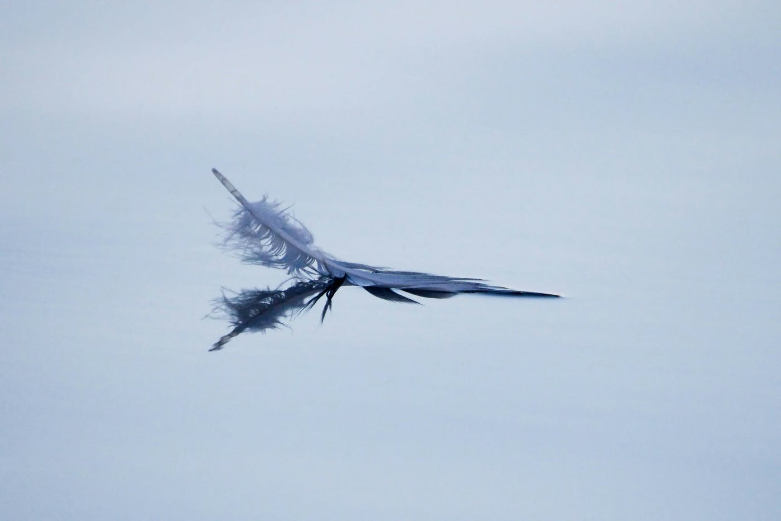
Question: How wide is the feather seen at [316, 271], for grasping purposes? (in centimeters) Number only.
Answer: 2.1

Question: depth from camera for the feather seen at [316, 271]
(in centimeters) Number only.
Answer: 43.9

